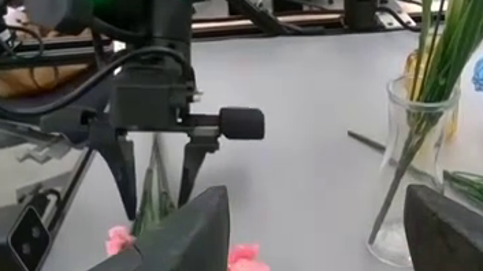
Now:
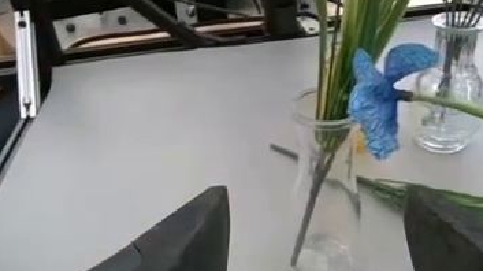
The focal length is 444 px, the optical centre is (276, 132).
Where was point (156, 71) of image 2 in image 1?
[238, 56]
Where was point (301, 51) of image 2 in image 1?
[380, 45]
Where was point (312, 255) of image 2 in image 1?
[390, 236]
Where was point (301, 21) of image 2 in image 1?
[380, 15]
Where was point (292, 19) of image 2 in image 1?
[371, 13]
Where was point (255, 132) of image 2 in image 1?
[333, 118]
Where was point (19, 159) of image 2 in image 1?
hidden
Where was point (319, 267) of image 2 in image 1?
[396, 247]
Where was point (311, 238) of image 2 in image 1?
[391, 220]
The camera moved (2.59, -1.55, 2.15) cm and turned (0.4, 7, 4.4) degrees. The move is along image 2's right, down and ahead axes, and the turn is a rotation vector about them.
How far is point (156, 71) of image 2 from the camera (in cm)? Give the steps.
Same point in image 1: (238, 56)
Lens distortion: small
Without the rotation = (238, 56) rotated by (-0.4, -7, -4.4) degrees = (177, 63)
Disparity in x = 177 − 156 = 21 px
Pixels from centre = 177 − 276 = -99 px
Depth = (focal length × move right − pixels from centre × move ahead) / disparity = (444 × 2.59 − (-99) × 2.15) / 21 = (1149.96 − (-212.85)) / 21 = 1362.81 / 21 = 64.9 cm
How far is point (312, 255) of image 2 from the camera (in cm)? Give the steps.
Same point in image 1: (390, 236)
Lens distortion: small
Without the rotation = (390, 236) rotated by (-0.4, -7, -4.4) degrees = (341, 230)
Disparity in x = 341 − 312 = 29 px
Pixels from centre = 341 − 276 = 65 px
Depth = (focal length × move right − pixels from centre × move ahead) / disparity = (444 × 2.59 − 65 × 2.15) / 29 = (1149.96 − 139.75) / 29 = 1010.21 / 29 = 34.8 cm
